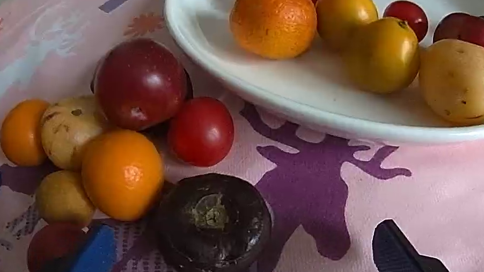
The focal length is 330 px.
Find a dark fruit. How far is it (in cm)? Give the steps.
Position in the image: (211, 222)
Edges: (159, 242), (267, 207)
Apparent span = sqrt((267 - 159)^2 + (242 - 207)^2) = 114 px
True span ≈ 4.0 cm
Distance from the camera = focal length * true span / apparent span = 330 * 4.0 / 114 = 11.6 cm
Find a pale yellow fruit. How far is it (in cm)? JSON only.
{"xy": [458, 75], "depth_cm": 12.2}
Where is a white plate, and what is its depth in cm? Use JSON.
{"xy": [309, 89], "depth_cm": 16.4}
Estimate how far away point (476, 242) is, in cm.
11.2
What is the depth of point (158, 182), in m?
0.127
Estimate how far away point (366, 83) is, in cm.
14.9
